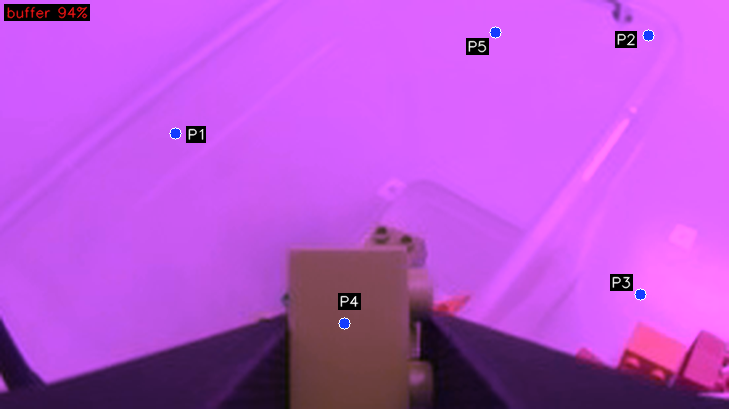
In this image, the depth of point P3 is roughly 33.9 centimeters.
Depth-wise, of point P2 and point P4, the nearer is point P4.
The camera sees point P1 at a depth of 27.2 centimeters.
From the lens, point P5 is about 30.0 centimeters away.
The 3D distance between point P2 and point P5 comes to 8.7 centimeters.
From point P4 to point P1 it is 20.2 centimeters.
